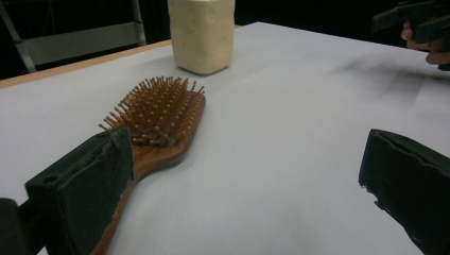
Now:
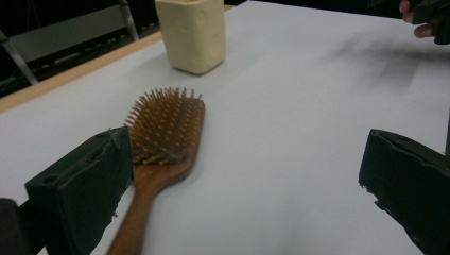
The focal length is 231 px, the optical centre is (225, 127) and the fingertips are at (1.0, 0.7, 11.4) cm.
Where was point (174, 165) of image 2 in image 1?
[165, 147]
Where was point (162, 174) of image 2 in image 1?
[152, 156]
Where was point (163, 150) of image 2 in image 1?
[156, 129]
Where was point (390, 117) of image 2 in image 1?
[396, 125]
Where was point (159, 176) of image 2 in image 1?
[148, 158]
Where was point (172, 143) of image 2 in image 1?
[166, 124]
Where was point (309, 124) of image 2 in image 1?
[312, 126]
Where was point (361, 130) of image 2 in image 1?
[366, 134]
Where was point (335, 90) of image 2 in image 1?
[341, 99]
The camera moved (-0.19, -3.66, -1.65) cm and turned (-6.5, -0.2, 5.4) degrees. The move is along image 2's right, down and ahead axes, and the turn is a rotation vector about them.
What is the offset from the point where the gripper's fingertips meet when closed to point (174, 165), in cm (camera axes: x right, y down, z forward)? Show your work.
Same point in image 1: (165, 147)
Lens distortion: small
With the camera's turn undone = (165, 147) rotated by (6.5, 0.2, -5.4) degrees = (167, 126)
Parallax in y = 126 − 165 = -39 px
Pixels from centre = 126 − 127 = -1 px
Depth = (focal length × move down − pixels from centre × move ahead) / parallax = (231 × (-3.66) − (-1) × (-1.65)) / (-39) = (-845.46 − 1.65) / (-39) = -847.11 / (-39) = 21.7 cm
Right of the camera = (x − centre x) × depth / focal length = (174 − 225) × 21.7 / 231 = -4.8 cm
Down from the camera = (y − centre y) × depth / focal length = (165 − 127) × 21.7 / 231 = 3.6 cm
Offset = (right, down, depth) − fingertips = (-4.8, 3.6, 21.7) − (1.0, 0.7, 11.4) = (-5.8, 2.9, 10.3) cm
Between the fingers? no
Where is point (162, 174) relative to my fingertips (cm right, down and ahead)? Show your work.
Same point in image 1: (152, 156)
Lens distortion: small
With the camera's turn undone = (152, 156) rotated by (6.5, 0.2, -5.4) degrees = (155, 136)
Parallax in y = 136 − 174 = -38 px
Pixels from centre = 136 − 127 = 9 px
Depth = (focal length × move down − pixels from centre × move ahead) / parallax = (231 × (-3.66) − 9 × (-1.65)) / (-38) = (-845.46 − (-14.85)) / (-38) = -830.61 / (-38) = 21.9 cm
Right of the camera = (x − centre x) × depth / focal length = (162 − 225) × 21.9 / 231 = -6.0 cm
Down from the camera = (y − centre y) × depth / focal length = (174 − 127) × 21.9 / 231 = 4.5 cm
Offset = (right, down, depth) − fingertips = (-6.0, 4.5, 21.9) − (1.0, 0.7, 11.4) = (-7.0, 3.8, 10.5) cm
Between the fingers? no
